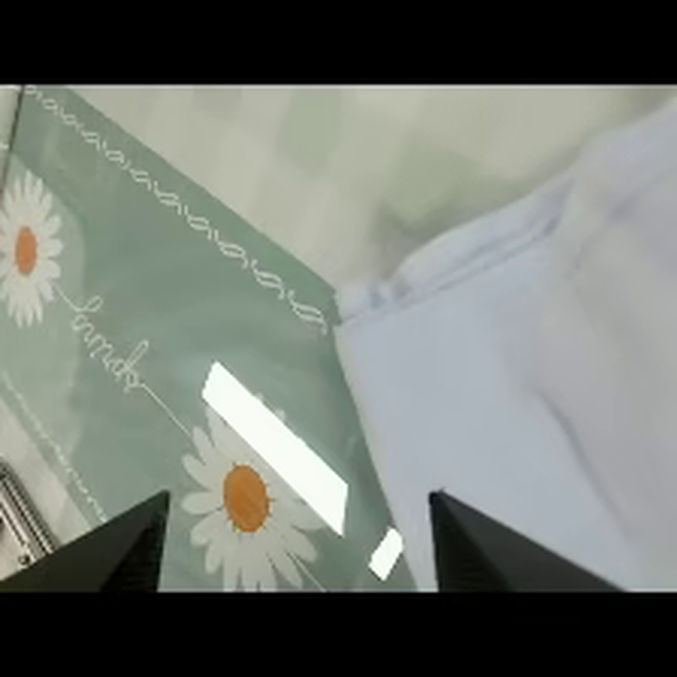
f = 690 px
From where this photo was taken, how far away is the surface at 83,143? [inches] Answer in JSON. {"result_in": 20.2}
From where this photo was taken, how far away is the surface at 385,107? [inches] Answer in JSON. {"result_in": 12.3}
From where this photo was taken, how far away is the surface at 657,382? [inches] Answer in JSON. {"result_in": 9.3}
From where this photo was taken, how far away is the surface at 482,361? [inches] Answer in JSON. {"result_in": 11.1}
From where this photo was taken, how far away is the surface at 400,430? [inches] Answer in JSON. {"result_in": 12.1}
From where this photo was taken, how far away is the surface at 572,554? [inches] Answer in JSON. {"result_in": 10.3}
